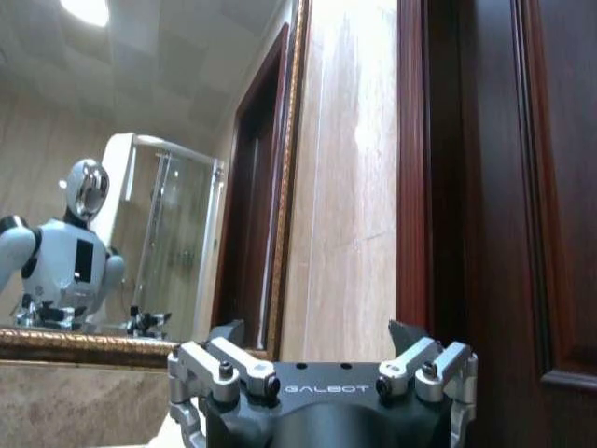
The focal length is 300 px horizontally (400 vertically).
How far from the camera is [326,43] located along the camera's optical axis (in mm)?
1071

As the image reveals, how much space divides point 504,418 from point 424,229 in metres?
0.270

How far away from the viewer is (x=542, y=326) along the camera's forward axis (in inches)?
19.17

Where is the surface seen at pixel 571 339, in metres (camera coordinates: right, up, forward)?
(0.405, -0.127, 0.455)

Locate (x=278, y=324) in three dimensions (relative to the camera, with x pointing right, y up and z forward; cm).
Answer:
(-7.1, -21.8, 91.6)

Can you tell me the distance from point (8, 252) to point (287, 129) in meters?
1.108

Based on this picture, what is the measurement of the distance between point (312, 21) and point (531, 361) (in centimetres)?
109.4

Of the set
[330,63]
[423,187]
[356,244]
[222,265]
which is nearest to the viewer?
[423,187]

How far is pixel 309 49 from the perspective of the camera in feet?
3.830

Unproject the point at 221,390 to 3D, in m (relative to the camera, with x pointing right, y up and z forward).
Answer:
(-0.032, -0.049, 0.121)

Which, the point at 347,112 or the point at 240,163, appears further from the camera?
the point at 240,163

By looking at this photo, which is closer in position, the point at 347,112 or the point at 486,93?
the point at 486,93

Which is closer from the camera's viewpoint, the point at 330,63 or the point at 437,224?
the point at 437,224

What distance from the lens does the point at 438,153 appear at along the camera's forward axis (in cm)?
64.2

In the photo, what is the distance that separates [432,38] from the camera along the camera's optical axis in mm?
685

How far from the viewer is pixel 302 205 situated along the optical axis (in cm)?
102.7

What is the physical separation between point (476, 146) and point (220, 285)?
1200 mm

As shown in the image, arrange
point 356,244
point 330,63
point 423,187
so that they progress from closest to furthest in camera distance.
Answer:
point 423,187, point 356,244, point 330,63

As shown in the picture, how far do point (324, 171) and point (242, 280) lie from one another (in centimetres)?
69.7

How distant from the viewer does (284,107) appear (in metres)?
1.090

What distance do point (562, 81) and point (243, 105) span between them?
4.573 feet

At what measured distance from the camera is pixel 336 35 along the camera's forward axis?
1022mm

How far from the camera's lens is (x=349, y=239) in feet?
2.616
